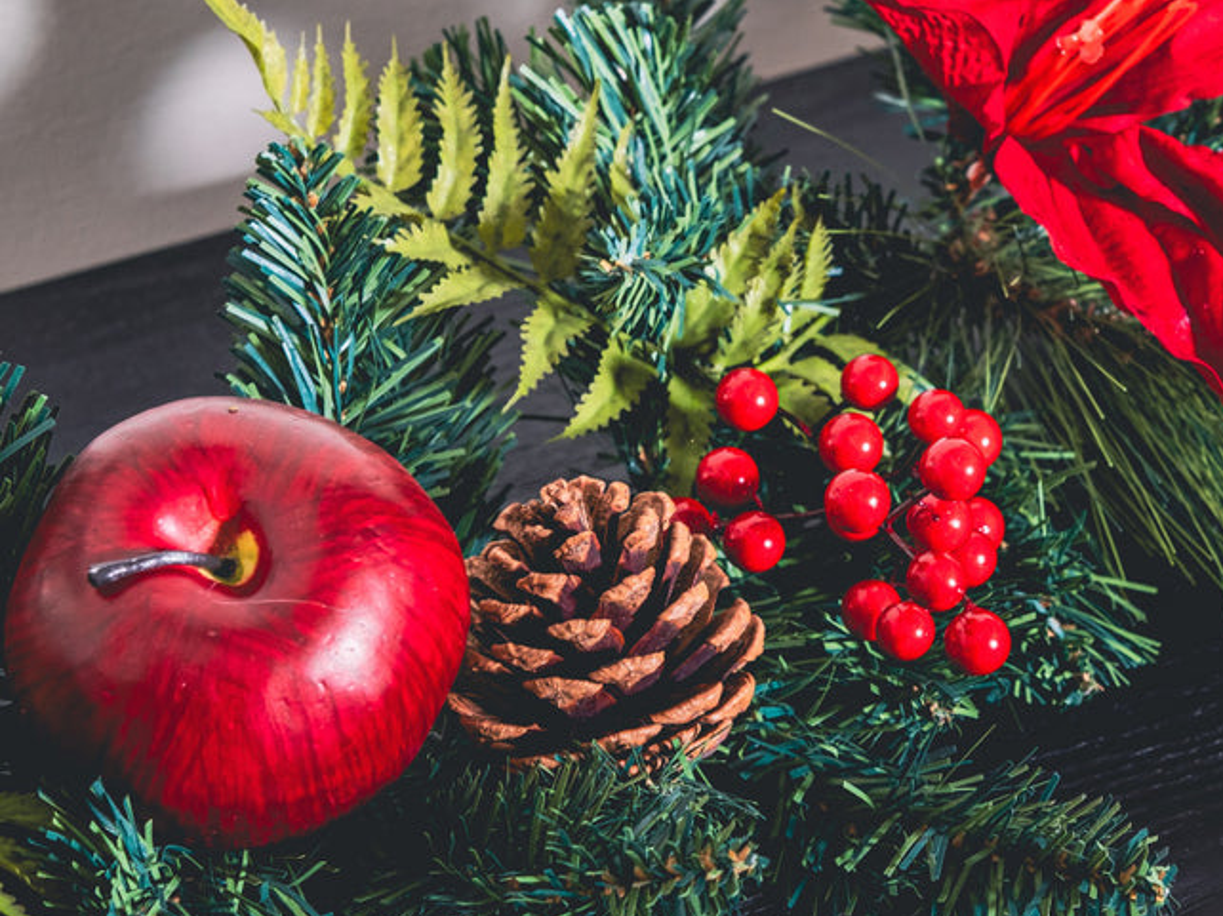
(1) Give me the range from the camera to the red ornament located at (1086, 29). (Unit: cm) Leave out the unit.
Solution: 43.6
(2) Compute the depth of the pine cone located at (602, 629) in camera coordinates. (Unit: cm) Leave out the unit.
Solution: 38.1
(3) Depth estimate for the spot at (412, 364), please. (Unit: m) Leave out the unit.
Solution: 0.422
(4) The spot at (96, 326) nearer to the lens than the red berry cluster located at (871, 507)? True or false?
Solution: false
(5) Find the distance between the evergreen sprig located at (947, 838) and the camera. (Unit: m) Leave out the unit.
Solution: 0.387
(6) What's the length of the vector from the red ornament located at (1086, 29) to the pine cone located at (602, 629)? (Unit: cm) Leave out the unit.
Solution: 14.2
